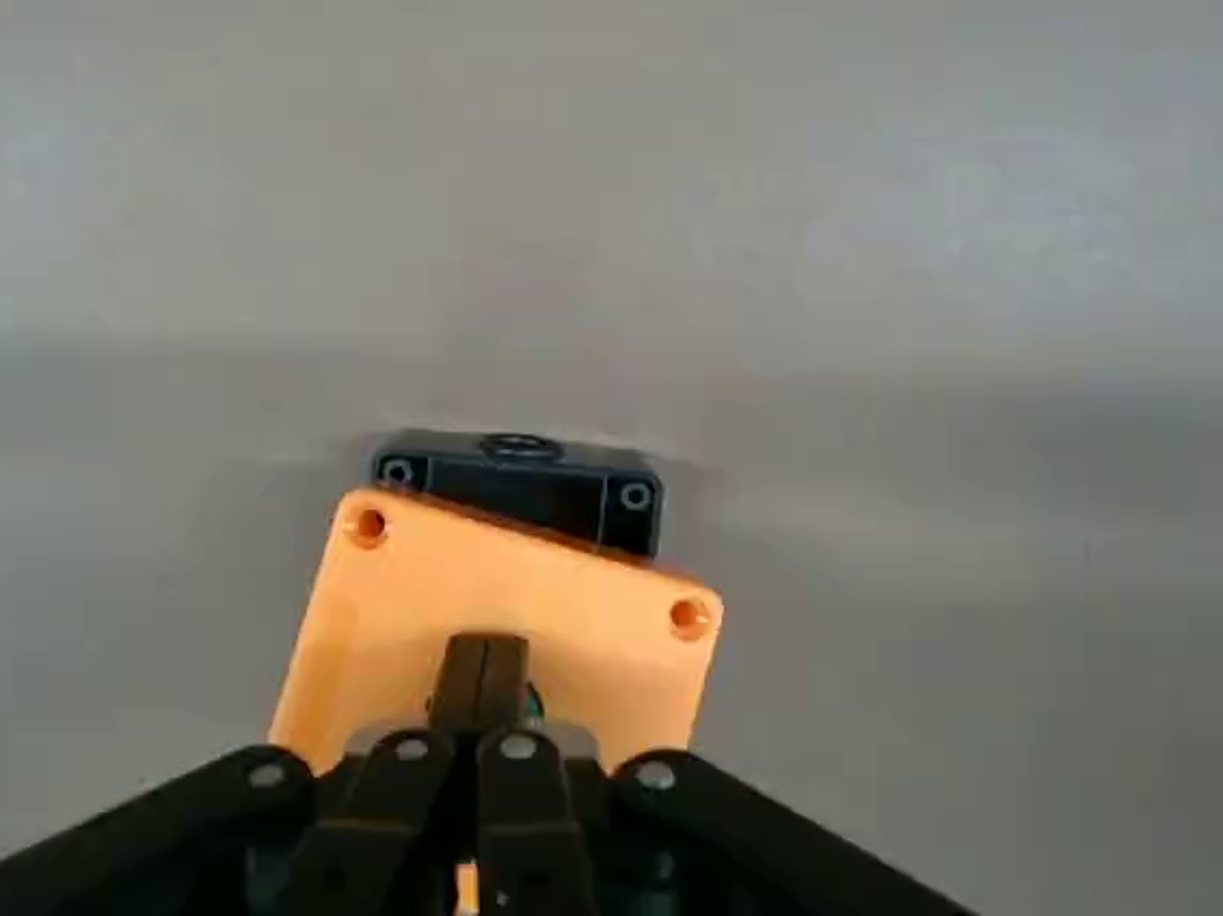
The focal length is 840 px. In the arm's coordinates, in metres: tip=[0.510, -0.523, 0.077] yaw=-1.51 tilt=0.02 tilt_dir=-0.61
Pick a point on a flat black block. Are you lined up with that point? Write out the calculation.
Flat black block: at (517, 485)
Where the gripper would land: (506, 561)
Gap right in the picture ≈ 0.004 m
Gap up in the picture ≈ 0.028 m
Picture right, in the arm's axes = (cos(yaw), sin(yaw)) = (cos(-1.51), sin(-1.51)) = (0.061, -0.998)
Picture up, in the arm's axes = (-sin(yaw), cos(yaw)) = (0.998, 0.061)
Move = gap right * picture right + gap up * picture up = 0.004 * (0.061, -0.998) + 0.028 * (0.998, 0.061) = (0.028, -0.002) m
Target = tip + move = (0.510, -0.523) + (0.028, -0.002) = (0.538, -0.525) m
Distance to move = sqrt(0.028^2 + (-0.002)^2) = 0.028 m
Lined up (within 0.02 m)? 0.028 >= 0.02, so no
